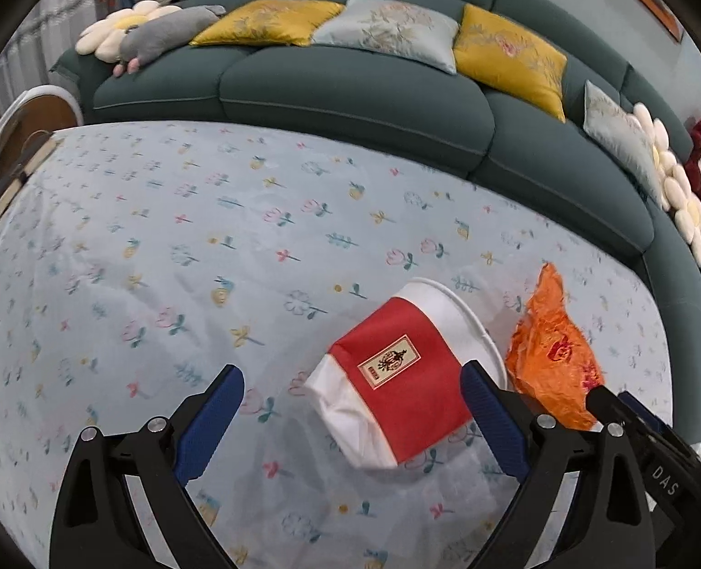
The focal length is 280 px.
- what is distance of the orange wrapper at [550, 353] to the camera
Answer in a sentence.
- The z-distance from the camera to the orange wrapper at [550, 353] is 14.7 cm.
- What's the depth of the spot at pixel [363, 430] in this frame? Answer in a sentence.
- Along the camera's viewing axis, the spot at pixel [363, 430] is 11.3 cm out.
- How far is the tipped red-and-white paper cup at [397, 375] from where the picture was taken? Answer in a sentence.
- As far as I can tell, the tipped red-and-white paper cup at [397, 375] is 12.6 cm from the camera.
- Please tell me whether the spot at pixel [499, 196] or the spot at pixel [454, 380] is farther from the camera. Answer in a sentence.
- Of the spot at pixel [499, 196] and the spot at pixel [454, 380], the camera is farther from the spot at pixel [499, 196].
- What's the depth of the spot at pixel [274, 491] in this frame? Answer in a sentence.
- From the viewpoint of this photo, the spot at pixel [274, 491] is 11.6 cm away.
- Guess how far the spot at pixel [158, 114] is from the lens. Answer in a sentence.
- Looking through the camera, the spot at pixel [158, 114] is about 59.2 cm away.
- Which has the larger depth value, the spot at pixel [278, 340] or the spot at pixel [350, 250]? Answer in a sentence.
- Of the two, the spot at pixel [278, 340] and the spot at pixel [350, 250], the farther is the spot at pixel [350, 250].
